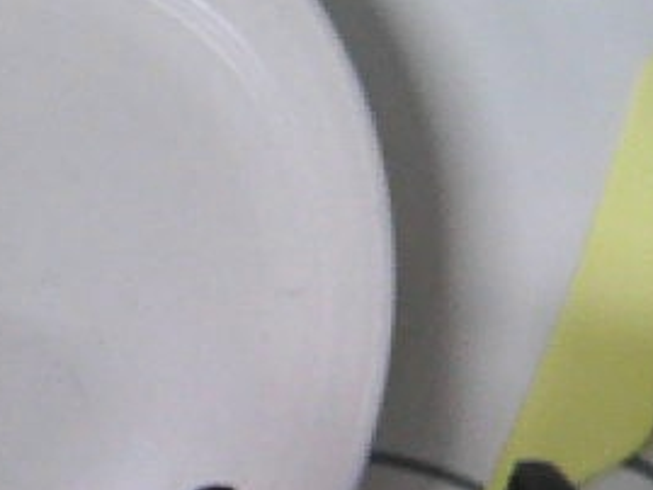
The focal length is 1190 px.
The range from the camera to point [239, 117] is 23.3 cm.
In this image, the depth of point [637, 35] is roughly 21.2 cm.
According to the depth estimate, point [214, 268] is 22.8 cm from the camera.
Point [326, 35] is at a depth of 22.0 cm.
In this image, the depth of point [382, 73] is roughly 22.5 cm.
